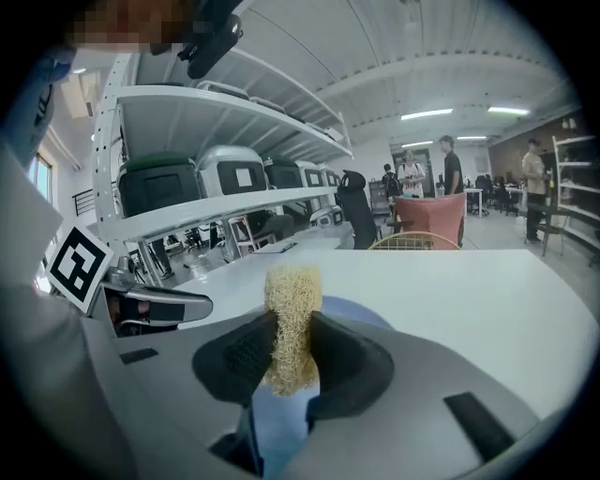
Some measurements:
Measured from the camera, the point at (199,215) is 34.5 centimeters away.
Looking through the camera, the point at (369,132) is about 324.1 centimeters away.
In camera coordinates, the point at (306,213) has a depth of 482.7 centimeters.
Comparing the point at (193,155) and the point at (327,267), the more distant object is the point at (193,155).
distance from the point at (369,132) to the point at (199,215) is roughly 488.2 centimeters
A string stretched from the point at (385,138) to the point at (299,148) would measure 447.7 centimeters.
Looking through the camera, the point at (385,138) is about 345.1 centimeters away.
